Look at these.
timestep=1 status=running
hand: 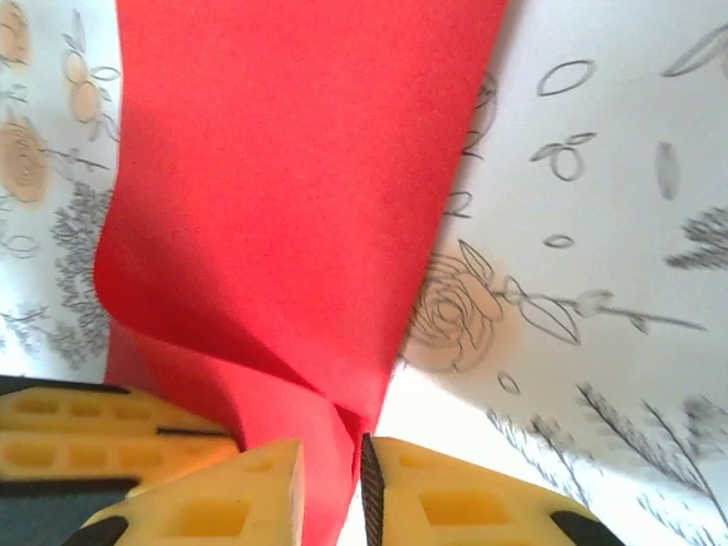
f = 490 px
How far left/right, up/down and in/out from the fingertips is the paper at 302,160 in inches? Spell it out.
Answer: left by zero inches, up by two inches, forward by two inches
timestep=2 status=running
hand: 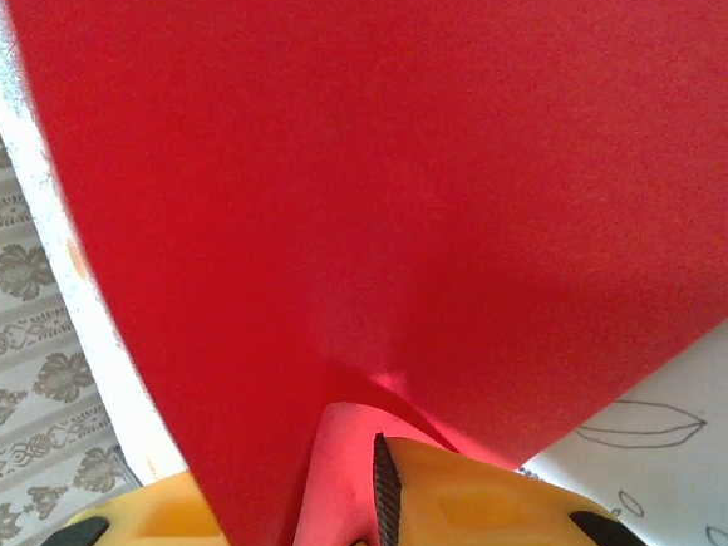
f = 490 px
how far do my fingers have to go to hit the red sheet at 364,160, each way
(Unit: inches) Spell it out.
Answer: right by zero inches, up by two inches, forward by zero inches
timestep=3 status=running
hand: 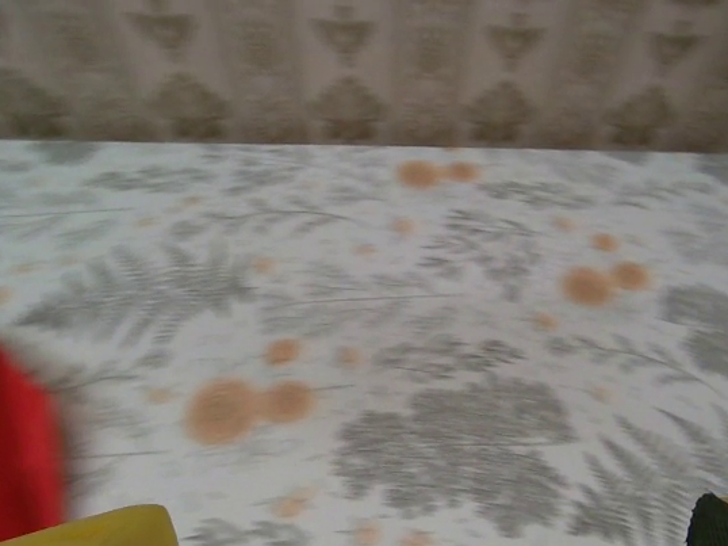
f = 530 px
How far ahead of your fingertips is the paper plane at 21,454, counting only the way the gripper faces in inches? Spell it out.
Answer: seven inches
